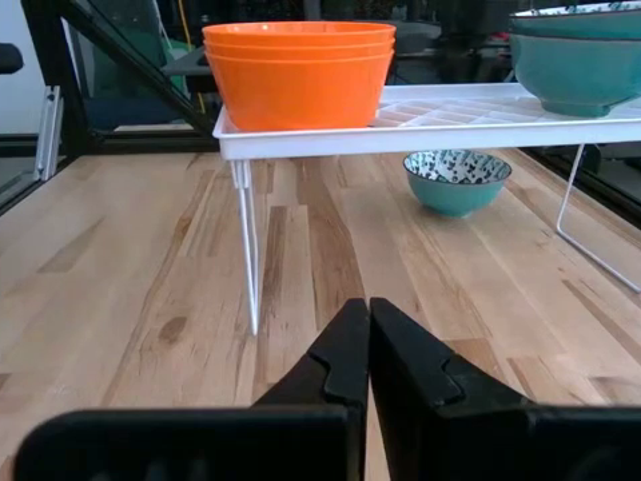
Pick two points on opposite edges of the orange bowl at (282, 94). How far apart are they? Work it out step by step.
Physical span ≈ 10.4 cm
Edges: (219, 91), (381, 91)
Span in the image = 381 - 219 = 162 px
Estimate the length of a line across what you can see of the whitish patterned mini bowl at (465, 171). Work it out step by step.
Physical span ≈ 9.8 cm
Edges: (409, 183), (502, 183)
Span in the image = 502 - 409 = 93 px
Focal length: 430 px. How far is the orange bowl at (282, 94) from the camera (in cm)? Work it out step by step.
Distance = focal length · physical span / span in the image = 430 · 10.4 / 162 = 27.6 cm
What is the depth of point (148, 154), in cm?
71.1
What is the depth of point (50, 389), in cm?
28.1
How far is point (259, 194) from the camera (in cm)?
56.1
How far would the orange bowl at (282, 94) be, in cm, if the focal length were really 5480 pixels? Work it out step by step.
Distance = focal length · physical span / span in the image = 5480 · 10.4 / 162 = 351.8 cm
